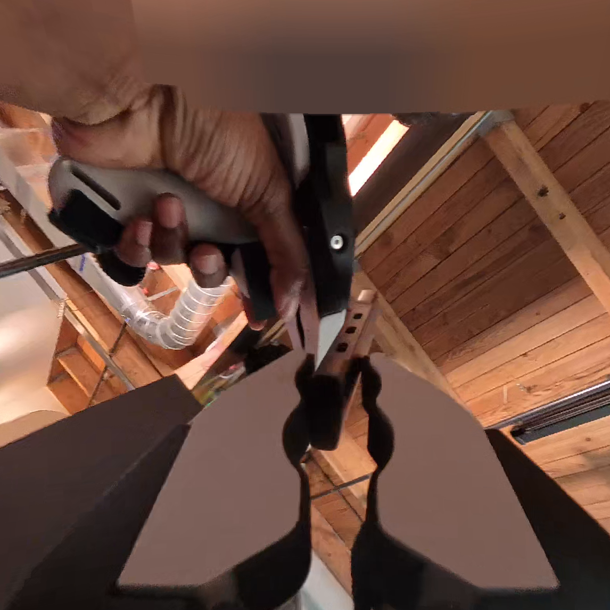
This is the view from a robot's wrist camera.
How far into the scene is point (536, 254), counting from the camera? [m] 2.37
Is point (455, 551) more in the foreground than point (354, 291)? Yes
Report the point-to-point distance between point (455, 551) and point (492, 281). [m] 2.74
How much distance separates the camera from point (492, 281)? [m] 2.56
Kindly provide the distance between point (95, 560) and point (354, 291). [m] 2.88
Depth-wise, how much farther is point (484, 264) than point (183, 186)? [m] 2.39
